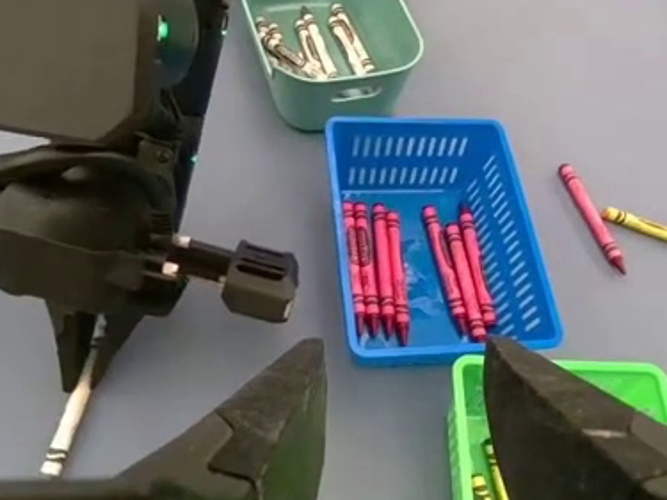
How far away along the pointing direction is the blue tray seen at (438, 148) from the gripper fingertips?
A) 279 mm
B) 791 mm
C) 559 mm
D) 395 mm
A

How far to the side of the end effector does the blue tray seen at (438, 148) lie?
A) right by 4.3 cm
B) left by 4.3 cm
A

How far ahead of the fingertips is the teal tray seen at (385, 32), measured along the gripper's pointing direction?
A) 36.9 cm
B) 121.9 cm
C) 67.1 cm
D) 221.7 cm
A

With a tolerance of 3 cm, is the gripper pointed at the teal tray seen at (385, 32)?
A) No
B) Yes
A

